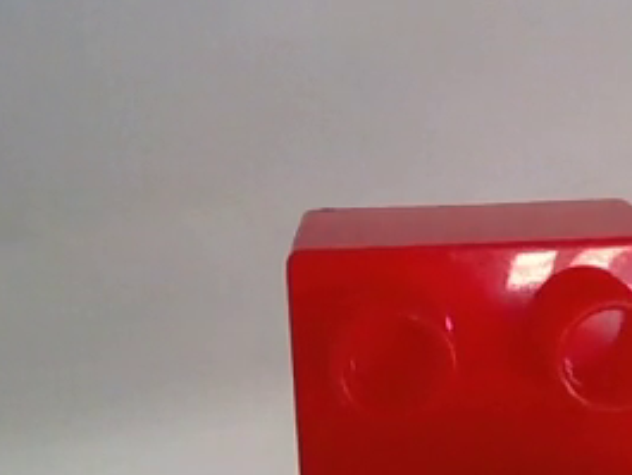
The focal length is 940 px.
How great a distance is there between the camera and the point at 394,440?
2.99 inches

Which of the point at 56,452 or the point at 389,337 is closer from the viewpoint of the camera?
the point at 389,337

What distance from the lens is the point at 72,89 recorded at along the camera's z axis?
9.36 inches

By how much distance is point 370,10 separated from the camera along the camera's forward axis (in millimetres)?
240

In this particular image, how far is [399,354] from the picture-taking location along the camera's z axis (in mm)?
75

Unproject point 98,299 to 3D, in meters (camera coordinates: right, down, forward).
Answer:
(-0.049, 0.014, 0.227)

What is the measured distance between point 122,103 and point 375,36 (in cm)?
6.3

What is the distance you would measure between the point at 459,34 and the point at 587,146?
1.71 inches

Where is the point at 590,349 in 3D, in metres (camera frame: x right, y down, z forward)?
(0.023, 0.009, 0.075)

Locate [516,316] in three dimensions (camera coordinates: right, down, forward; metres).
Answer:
(0.016, 0.006, 0.074)

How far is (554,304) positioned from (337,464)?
22mm

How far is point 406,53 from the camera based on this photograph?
0.780ft

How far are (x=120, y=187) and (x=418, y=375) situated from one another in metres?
0.17

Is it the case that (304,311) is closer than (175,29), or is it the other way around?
(304,311)

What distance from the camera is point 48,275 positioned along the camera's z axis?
22.9cm

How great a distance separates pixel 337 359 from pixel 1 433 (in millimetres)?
166

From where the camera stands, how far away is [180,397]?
0.729 ft

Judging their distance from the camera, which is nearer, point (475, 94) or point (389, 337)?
point (389, 337)

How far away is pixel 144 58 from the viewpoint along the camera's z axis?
0.24 metres

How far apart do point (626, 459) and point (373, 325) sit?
24mm

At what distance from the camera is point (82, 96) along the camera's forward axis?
237 millimetres
